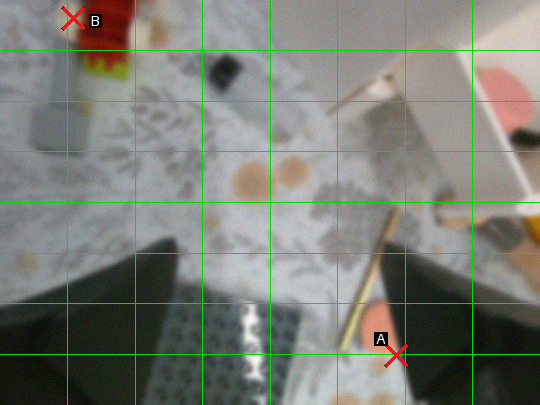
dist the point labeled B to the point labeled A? 40.6 centimeters
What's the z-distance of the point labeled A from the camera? 36.2 centimeters
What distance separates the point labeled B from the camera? 26.3 centimeters
